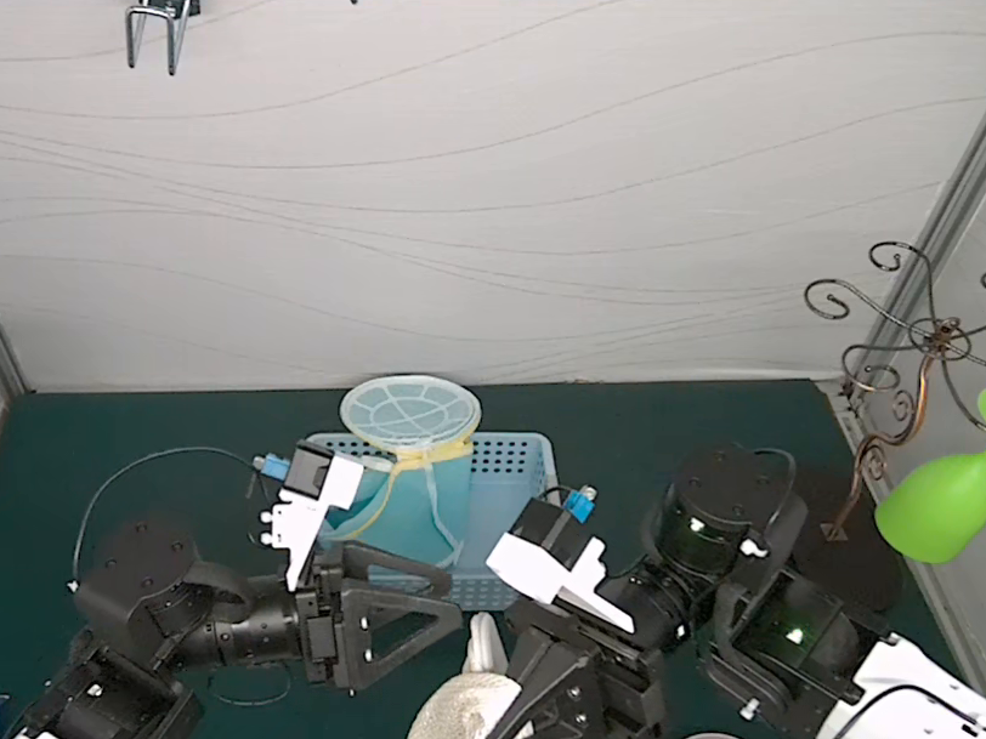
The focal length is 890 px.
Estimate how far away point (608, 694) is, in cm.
50.3
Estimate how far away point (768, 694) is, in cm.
50.0
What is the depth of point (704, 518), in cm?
47.9
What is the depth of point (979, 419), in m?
0.75
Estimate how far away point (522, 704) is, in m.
0.49
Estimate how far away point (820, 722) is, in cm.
49.1
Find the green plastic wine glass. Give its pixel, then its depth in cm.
(940, 506), 81.5 cm
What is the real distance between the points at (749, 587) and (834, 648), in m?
0.07
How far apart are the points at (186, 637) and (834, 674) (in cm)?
37.9
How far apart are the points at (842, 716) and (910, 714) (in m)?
0.03
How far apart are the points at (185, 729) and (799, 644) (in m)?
0.37
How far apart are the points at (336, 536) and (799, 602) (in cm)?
55.1
